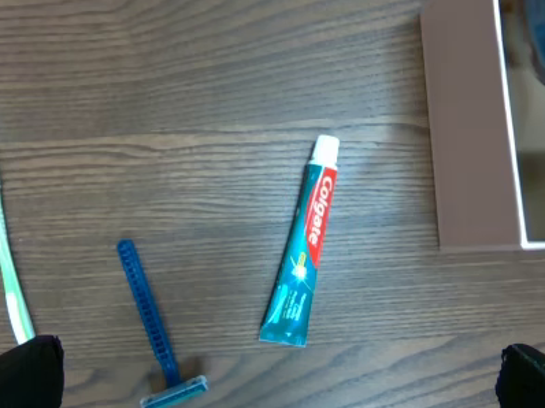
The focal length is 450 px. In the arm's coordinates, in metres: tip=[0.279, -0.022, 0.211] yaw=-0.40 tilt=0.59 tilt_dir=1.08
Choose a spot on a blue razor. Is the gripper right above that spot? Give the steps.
Blue razor: pixel (182, 390)
Going straight down, the gripper lands at: (263, 291)
Gap right in the picture ≈ -0.051 m
Gap up in the picture ≈ -0.063 m
Picture right, in the arm's axes = (cos(yaw), sin(yaw)) = (cos(-0.40), sin(-0.40)) = (0.921, -0.389)
Picture up, in the arm's axes = (-sin(yaw), cos(yaw)) = (0.389, 0.921)
Move = gap right * picture right + gap up * picture up = -0.051 * (0.921, -0.389) + (-0.063) * (0.389, 0.921) = (-0.071, -0.038) m
Goal = tip + move = (0.279, -0.022) + (-0.071, -0.038) = (0.208, -0.060) m
Distance to move = sqrt((-0.071)^2 + (-0.038)^2) = 0.081 m
Lined up (within 0.02 m)? 0.081 >= 0.02, so no
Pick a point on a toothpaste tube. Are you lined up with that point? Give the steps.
Toothpaste tube: pixel (286, 318)
Going straight down, the gripper lands at: (263, 291)
Gap right in the picture ≈ 0.016 m
Gap up in the picture ≈ -0.017 m
Picture right, in the arm's axes = (cos(yaw), sin(yaw)) = (cos(-0.40), sin(-0.40)) = (0.921, -0.389)
Picture up, in the arm's axes = (-sin(yaw), cos(yaw)) = (0.389, 0.921)
Move = gap right * picture right + gap up * picture up = 0.016 * (0.921, -0.389) + (-0.017) * (0.389, 0.921) = (0.008, -0.022) m
Goal = tip + move = (0.279, -0.022) + (0.008, -0.022) = (0.287, -0.044) m
Distance to move = sqrt(0.008^2 + (-0.022)^2) = 0.023 m
Lined up (within 0.02 m)? 0.023 >= 0.02, so no
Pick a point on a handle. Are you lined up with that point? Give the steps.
Handle: pixel (128, 255)
Going straight down, the gripper lands at: (263, 291)
Gap right in the picture ≈ -0.093 m
Gap up in the picture ≈ 0.024 m
Picture right, in the arm's axes = (cos(yaw), sin(yaw)) = (cos(-0.40), sin(-0.40)) = (0.921, -0.389)
Picture up, in the arm's axes = (-sin(yaw), cos(yaw)) = (0.389, 0.921)
Move = gap right * picture right + gap up * picture up = -0.093 * (0.921, -0.389) + 0.024 * (0.389, 0.921) = (-0.076, 0.058) m
Goal = tip + move = (0.279, -0.022) + (-0.076, 0.058) = (0.203, 0.036) m
Distance to move = sqrt((-0.076)^2 + 0.058^2) = 0.096 m
Lined up (within 0.02 m)? 0.096 >= 0.02, so no
